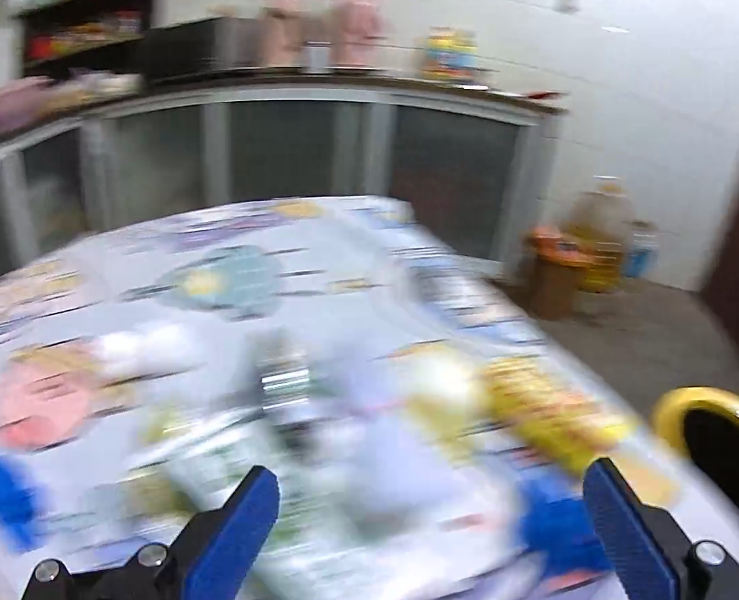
What's the depth of the green-and-white packet at (229, 463) in this frame (mm)? Format: JSON
Answer: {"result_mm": 221}
Which is at less depth: the yellow-red packet at (540, 402) or pixel (419, 100)? Format: JSON
Answer: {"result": "yellow-red packet at (540, 402)"}
Give me the depth of pixel (721, 74). Answer in mm. Format: JSON
Answer: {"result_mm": 1197}
What's the camera depth reading for pixel (163, 379) (mm)? Format: JSON
Answer: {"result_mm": 327}
What distance separates pixel (259, 45) from the camera (mm)? Format: JSON
Answer: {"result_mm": 1473}
Please compute the straight-line distance between the green-and-white packet at (229, 463) and the yellow-red packet at (540, 402). Answer in mm. Format: JSON
Answer: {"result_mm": 223}
From where this photo was taken, how far away is pixel (528, 136) (mm)? Format: JSON
Answer: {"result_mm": 1130}
